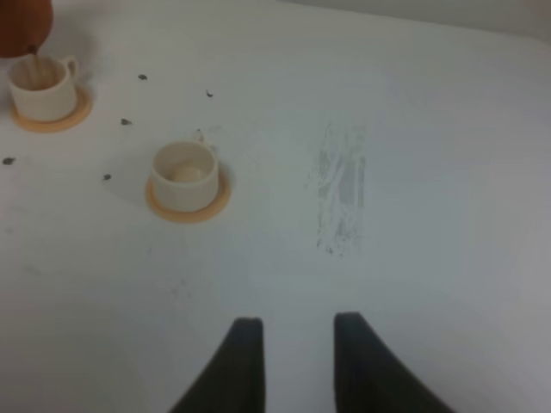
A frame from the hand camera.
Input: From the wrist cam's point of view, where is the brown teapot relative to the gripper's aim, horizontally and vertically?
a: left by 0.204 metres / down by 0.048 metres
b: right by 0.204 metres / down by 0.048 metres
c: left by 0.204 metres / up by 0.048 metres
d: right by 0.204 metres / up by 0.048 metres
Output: c
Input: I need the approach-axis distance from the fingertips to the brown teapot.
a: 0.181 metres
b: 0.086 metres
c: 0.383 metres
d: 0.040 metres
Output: c
